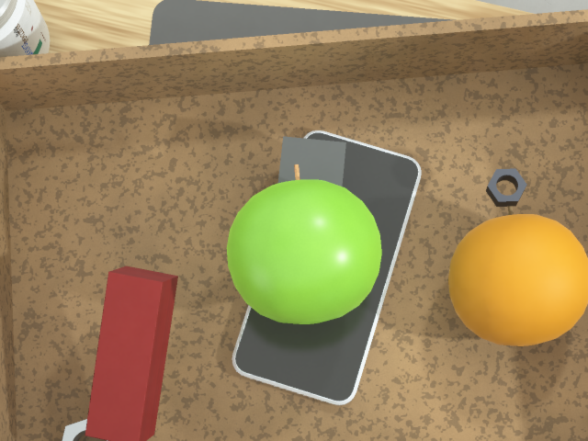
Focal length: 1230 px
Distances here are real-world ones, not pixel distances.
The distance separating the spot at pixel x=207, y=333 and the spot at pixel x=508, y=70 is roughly 9.7 in.
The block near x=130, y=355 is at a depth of 26.1 in.
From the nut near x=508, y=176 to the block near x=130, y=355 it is 9.2 in.
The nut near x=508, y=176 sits 27.6 in from the camera.
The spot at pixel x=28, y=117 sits 29.9 in from the camera.
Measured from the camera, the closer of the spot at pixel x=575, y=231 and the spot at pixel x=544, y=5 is the spot at pixel x=575, y=231.
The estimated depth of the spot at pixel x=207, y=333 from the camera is 28.7 in.
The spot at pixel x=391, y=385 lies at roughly 28.4 in from the camera.
